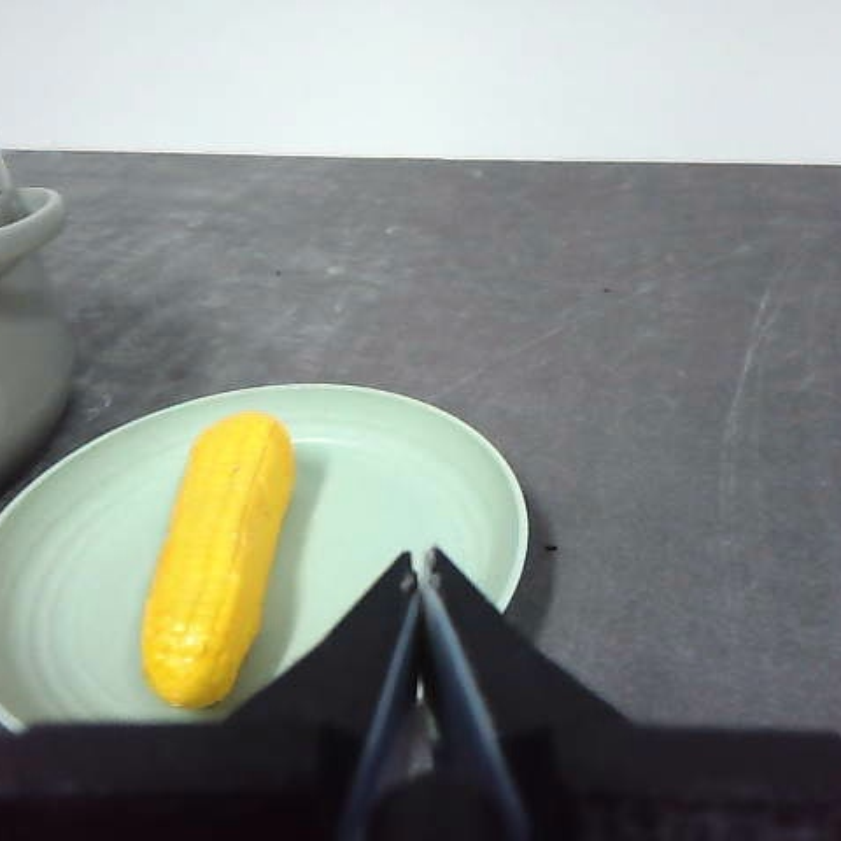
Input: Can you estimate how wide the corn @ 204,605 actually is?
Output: 0.036 metres
